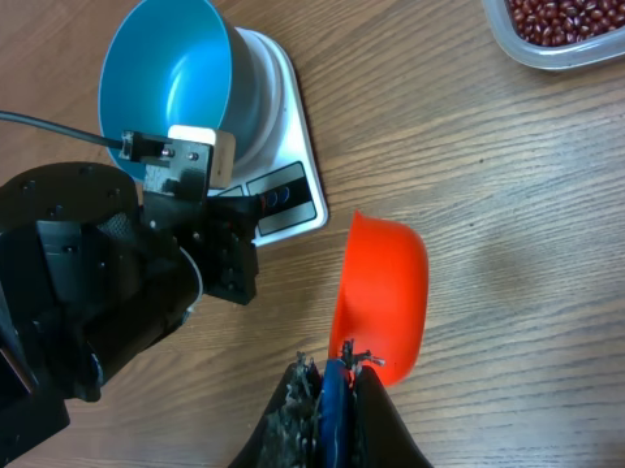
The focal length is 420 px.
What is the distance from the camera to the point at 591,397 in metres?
0.28

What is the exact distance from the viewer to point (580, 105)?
0.29 metres

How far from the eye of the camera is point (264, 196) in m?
0.41

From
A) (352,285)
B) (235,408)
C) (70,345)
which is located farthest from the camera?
(235,408)

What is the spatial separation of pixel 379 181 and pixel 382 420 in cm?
31.8

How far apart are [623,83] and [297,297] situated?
0.32 meters

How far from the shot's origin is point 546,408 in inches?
11.71

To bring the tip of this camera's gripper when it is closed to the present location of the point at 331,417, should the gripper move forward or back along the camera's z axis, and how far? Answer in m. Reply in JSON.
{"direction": "back", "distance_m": 0.024}

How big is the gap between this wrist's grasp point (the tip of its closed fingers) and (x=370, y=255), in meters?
0.05

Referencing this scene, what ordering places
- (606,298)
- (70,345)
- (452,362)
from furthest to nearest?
1. (452,362)
2. (606,298)
3. (70,345)

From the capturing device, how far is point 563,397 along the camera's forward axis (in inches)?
11.49

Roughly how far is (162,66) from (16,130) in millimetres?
417

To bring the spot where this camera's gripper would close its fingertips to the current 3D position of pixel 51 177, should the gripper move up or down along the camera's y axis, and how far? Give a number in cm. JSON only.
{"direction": "up", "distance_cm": 6.2}

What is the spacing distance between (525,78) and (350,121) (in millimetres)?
149

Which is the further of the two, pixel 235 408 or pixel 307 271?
pixel 235 408

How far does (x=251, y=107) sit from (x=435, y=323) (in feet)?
0.78

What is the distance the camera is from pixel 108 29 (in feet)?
1.91

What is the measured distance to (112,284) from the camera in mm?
224

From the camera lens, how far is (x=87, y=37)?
0.61 meters

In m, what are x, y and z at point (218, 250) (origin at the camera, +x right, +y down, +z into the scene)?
(-0.068, 0.012, 0.315)

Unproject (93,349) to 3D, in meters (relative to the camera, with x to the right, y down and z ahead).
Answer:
(-0.117, 0.062, 0.234)

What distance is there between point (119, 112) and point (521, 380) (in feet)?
1.41

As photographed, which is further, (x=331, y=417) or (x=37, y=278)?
(x=37, y=278)

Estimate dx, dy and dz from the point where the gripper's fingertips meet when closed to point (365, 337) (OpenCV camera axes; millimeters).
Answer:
(10, -2, 36)

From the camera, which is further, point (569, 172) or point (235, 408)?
point (235, 408)

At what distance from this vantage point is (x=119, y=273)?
22.3 centimetres

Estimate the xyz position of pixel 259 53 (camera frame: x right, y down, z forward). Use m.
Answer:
(-0.048, -0.166, 0.393)
